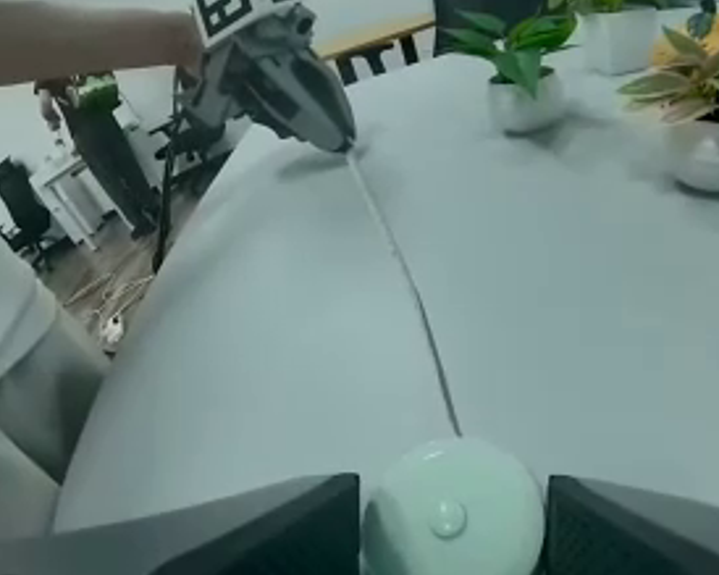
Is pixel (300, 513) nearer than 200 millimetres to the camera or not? Yes.
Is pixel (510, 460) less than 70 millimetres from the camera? No.
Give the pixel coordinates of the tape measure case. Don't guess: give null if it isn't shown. (452, 529)
